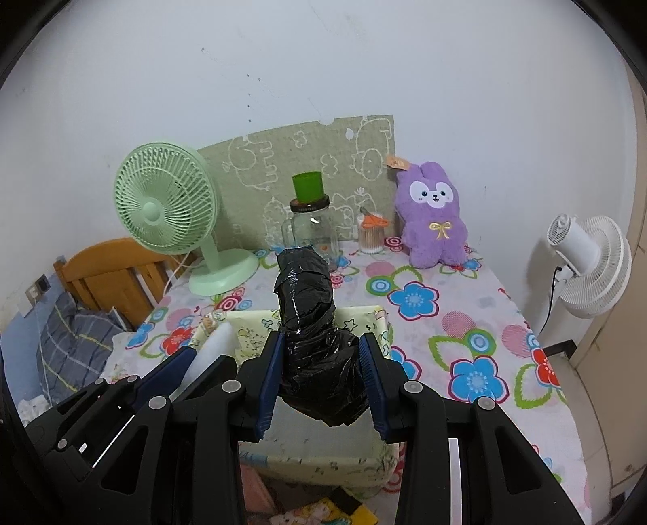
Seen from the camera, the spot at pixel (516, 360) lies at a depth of twenty-four centimetres.
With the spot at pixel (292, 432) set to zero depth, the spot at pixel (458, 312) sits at eleven centimetres.
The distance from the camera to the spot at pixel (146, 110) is forty-two centimetres.
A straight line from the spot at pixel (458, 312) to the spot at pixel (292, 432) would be twenty-nine centimetres long.
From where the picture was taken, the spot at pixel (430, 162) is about forty-six centimetres away.
